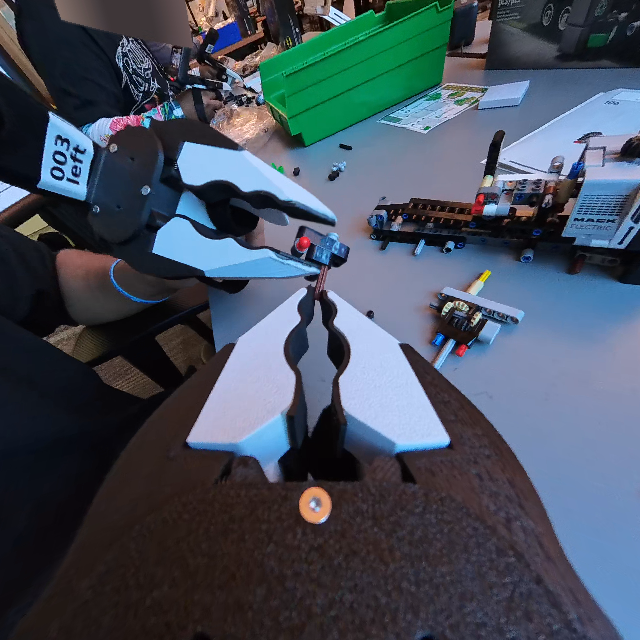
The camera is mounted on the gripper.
> whats closer to the camera the surface at (290, 175) or the surface at (542, 387)
the surface at (542, 387)
> whats closer to the camera the surface at (498, 124) or the surface at (291, 127)
the surface at (498, 124)
> whats closer to the camera the surface at (314, 297) or the surface at (120, 51)
the surface at (314, 297)
> How far off is the surface at (102, 291) from whoever took this picture, in cm?
~32.6 cm
